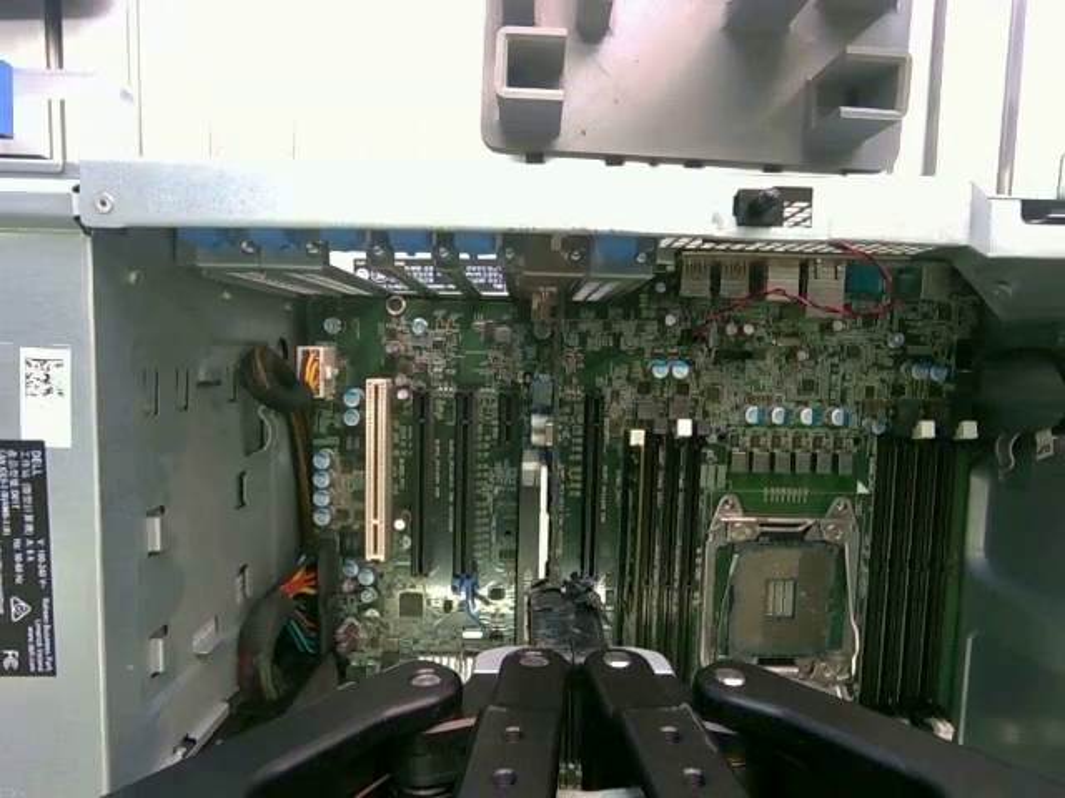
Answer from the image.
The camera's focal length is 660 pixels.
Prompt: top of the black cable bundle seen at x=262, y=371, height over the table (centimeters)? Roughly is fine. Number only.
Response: 7

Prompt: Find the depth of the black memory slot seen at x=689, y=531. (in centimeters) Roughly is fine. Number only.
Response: 32

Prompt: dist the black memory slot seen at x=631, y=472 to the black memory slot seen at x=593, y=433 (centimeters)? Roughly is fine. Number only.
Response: 3

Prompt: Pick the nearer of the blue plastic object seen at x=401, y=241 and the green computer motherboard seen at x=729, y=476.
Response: blue plastic object

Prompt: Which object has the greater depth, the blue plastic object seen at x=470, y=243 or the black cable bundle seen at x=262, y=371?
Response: black cable bundle

